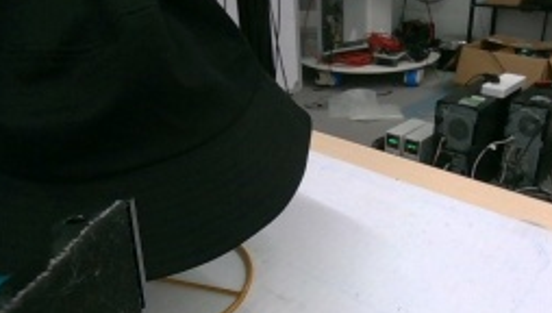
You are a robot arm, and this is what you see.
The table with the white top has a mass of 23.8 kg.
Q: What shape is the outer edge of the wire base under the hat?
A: Round, like a ring
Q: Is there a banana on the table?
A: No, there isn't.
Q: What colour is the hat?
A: The hat is black.
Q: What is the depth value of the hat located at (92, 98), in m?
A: About 0.28 m.
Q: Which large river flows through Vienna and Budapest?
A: The Danube flows through both Vienna and Budapest.
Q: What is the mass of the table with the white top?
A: 23.8 kg
